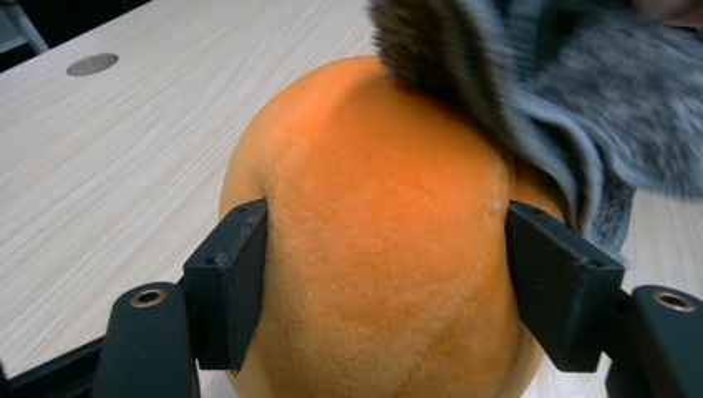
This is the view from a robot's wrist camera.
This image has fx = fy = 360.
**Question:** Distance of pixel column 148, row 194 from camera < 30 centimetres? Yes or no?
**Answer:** Yes.

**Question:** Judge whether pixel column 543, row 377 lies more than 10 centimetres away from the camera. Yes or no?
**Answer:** Yes.

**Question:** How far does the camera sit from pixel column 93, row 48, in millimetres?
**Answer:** ~396 millimetres.

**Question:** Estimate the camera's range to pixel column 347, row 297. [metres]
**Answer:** ~0.078 metres.

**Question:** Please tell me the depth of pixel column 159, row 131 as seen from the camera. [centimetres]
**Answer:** ~27.6 centimetres.

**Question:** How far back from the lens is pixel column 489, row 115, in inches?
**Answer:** ~4.0 inches.

